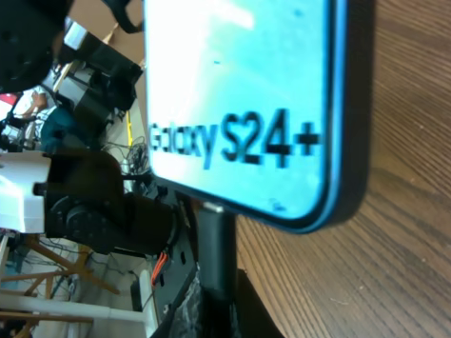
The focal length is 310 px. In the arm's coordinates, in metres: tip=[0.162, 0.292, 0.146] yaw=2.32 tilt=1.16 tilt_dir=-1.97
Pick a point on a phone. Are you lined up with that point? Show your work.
Phone: pixel (260, 65)
Spot straight below the gripper: (399, 324)
Offset right in the picture: about 0.050 m (measured in the arm's xy plane; from this camera angle, the point appears left of the landing spot)
Offset up in the picture: about 0.019 m
Picture right, in the arm's axes = (cos(yaw), sin(yaw)) = (cos(2.32), sin(2.32)) = (-0.681, 0.732)
Picture up, in the arm's axes = (-sin(yaw), cos(yaw)) = (-0.732, -0.681)
Move = offset right * picture right + offset up * picture up = 0.050 * (-0.681, 0.732) + 0.019 * (-0.732, -0.681) = (-0.048, 0.024) m
Target = tip + move = (0.162, 0.292) + (-0.048, 0.024) = (0.114, 0.316) m
Length of the move = sqrt((-0.048)^2 + 0.024^2) = 0.054 m
Lined up (within 0.02 m)? 0.054 >= 0.02, so no
